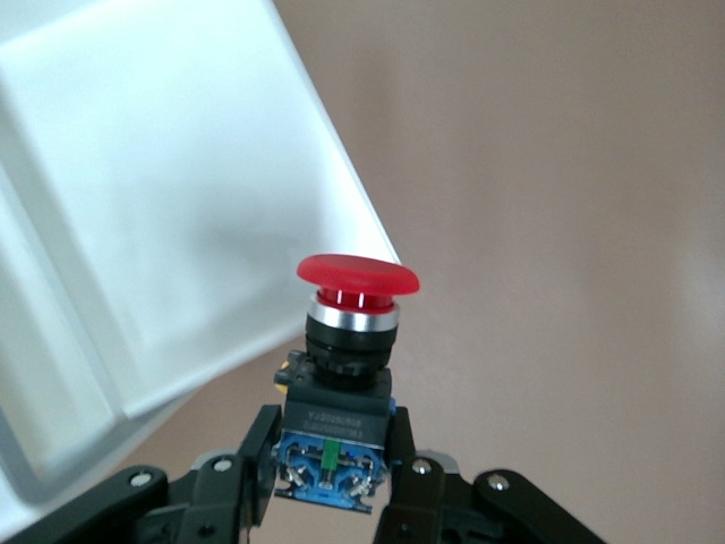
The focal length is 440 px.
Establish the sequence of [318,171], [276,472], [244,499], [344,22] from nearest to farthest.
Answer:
1. [244,499]
2. [276,472]
3. [318,171]
4. [344,22]

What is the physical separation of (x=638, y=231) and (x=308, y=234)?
0.356m

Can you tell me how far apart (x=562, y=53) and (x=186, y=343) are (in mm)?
461

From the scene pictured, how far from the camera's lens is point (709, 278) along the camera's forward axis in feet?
1.521

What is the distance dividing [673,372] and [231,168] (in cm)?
48.7

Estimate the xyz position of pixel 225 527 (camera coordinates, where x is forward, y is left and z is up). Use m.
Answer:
(0.088, 0.028, -0.051)

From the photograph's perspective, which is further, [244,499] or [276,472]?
[276,472]

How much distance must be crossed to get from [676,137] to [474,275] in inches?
10.30

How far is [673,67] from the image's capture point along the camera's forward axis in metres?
0.458

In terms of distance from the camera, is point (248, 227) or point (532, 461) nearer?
point (248, 227)

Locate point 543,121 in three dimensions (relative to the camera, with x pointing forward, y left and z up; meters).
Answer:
(0.454, -0.185, 0.158)

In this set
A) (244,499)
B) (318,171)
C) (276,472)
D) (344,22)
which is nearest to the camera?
(244,499)

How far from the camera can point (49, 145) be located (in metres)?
0.328

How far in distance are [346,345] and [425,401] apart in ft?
1.146

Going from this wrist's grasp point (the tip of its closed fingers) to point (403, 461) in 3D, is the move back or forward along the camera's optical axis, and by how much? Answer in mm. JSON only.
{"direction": "back", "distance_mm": 44}

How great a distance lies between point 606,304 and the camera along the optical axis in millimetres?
460

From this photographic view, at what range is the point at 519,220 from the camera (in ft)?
1.492

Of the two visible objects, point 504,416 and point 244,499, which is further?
point 504,416

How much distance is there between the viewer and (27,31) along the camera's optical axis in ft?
1.065

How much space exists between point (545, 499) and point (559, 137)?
0.432 m

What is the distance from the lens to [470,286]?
455mm

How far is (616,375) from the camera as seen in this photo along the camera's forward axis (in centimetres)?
46.2

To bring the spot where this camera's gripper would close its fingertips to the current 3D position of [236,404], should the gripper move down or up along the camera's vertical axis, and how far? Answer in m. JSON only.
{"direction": "down", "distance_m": 0.074}

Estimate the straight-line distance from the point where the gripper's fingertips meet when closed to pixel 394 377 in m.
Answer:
0.296

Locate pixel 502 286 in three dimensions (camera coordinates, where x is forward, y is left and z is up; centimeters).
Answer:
(45.6, -14.2, -1.3)

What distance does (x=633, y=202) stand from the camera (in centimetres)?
45.9

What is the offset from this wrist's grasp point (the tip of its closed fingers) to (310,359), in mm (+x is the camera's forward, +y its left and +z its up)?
(-19, 7, 31)
